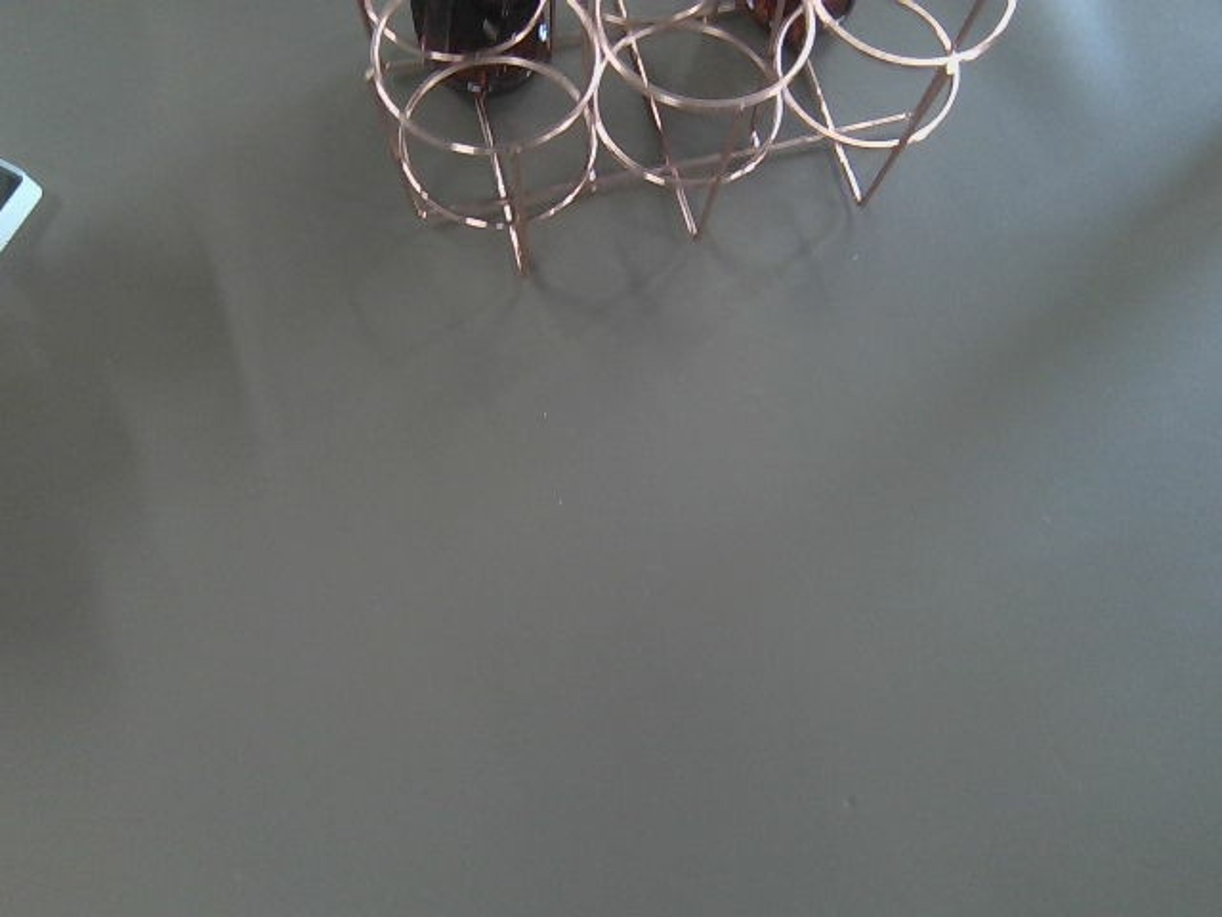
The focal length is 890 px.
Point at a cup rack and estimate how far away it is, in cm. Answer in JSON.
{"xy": [579, 62], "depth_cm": 47.8}
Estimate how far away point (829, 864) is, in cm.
39.0
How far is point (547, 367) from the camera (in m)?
0.439
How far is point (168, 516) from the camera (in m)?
0.415
